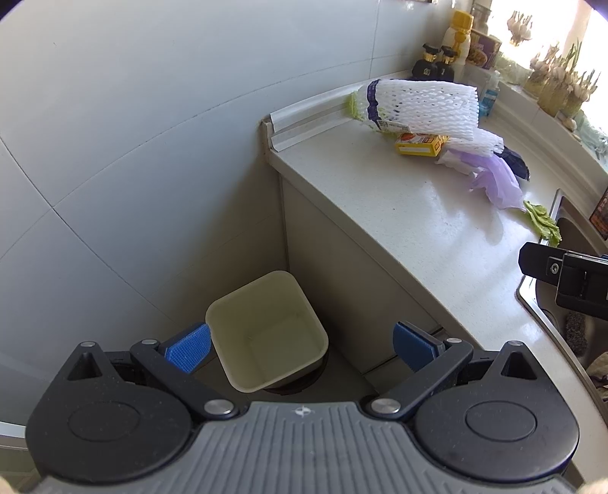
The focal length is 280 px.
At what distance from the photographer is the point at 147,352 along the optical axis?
3.23 inches

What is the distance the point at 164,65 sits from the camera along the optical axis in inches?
9.40

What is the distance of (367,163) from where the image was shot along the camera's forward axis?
0.423m

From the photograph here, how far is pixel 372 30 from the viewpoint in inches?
14.64

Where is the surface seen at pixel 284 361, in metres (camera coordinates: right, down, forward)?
(-0.042, 0.280, 0.712)

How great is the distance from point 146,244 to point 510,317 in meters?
0.561

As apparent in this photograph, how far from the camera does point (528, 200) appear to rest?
1.308 feet

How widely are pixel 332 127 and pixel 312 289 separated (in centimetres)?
39.9

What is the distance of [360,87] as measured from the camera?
0.464 meters

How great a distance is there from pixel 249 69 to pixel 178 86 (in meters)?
0.104

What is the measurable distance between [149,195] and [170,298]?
0.259 meters

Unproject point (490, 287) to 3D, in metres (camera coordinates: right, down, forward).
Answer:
(0.261, 0.041, 0.316)

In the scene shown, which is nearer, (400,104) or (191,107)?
(191,107)

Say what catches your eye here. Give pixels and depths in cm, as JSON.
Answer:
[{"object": "cream waste bin", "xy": [266, 331], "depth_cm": 74.7}]

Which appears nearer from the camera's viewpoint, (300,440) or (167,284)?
(300,440)

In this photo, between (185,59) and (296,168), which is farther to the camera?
(296,168)

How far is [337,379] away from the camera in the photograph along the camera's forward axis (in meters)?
0.812

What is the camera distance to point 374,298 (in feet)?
1.553
